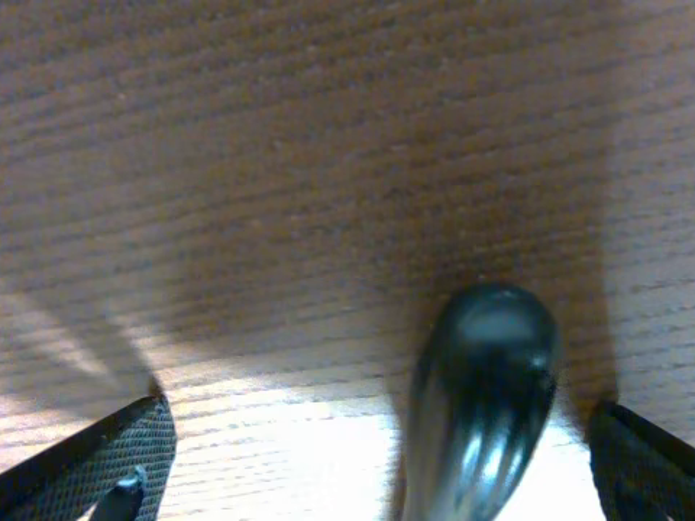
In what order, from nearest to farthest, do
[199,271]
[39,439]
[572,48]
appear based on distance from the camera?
[572,48]
[199,271]
[39,439]

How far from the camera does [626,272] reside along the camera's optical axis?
7.8 cm

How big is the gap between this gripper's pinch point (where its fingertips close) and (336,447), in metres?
0.01

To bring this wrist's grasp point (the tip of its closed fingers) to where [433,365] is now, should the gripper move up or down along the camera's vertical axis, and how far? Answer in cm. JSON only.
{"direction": "up", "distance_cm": 1.8}

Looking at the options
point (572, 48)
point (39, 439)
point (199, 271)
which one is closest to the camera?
point (572, 48)

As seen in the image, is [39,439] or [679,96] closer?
[679,96]

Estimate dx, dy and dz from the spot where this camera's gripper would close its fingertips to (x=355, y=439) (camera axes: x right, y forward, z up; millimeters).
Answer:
(-5, 3, -3)

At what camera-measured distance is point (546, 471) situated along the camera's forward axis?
9.7 centimetres

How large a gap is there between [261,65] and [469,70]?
3.1 centimetres

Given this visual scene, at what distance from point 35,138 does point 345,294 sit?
5.6 cm

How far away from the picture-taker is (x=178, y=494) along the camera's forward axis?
109mm

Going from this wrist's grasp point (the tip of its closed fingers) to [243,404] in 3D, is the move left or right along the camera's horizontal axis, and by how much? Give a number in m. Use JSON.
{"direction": "left", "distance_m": 0.028}

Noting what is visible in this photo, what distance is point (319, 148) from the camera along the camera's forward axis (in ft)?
0.24

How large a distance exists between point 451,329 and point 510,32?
0.144ft

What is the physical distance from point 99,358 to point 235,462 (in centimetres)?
3.5

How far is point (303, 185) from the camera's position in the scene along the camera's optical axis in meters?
0.08

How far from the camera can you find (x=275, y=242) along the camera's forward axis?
81 mm

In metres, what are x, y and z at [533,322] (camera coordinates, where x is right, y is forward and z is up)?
(0.028, 0.068, -0.009)

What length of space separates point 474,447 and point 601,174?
47 millimetres

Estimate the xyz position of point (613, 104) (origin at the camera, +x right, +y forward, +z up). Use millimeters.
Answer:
(40, 68, 24)

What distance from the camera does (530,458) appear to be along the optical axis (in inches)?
2.93

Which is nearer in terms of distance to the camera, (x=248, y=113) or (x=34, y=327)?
(x=248, y=113)

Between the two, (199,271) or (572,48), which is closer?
(572,48)

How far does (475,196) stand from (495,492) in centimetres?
4.8

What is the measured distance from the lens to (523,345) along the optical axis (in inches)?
2.63

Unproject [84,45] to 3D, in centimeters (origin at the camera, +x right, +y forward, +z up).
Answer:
(-3.9, 7.2, 3.2)

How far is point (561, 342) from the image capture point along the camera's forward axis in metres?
0.08
